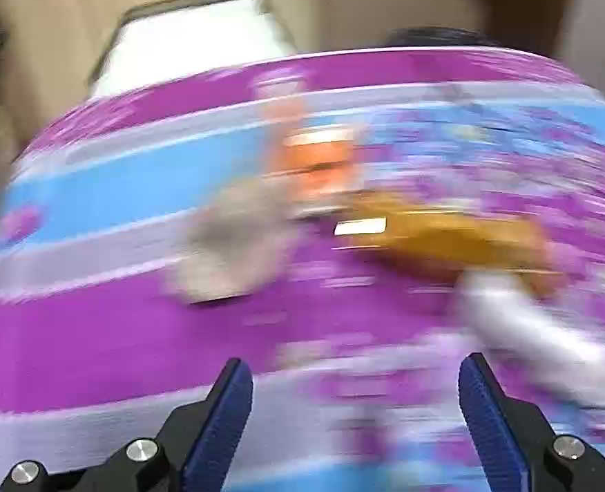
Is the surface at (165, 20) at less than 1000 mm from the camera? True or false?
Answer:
False.
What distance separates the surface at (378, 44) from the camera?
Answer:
Approx. 109.9 cm.
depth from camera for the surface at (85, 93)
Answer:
Approx. 143.4 cm.
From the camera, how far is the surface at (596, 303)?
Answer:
Approx. 19.7 cm.
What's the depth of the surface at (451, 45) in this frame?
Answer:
Approx. 96.0 cm.
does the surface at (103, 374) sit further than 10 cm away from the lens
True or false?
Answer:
True.
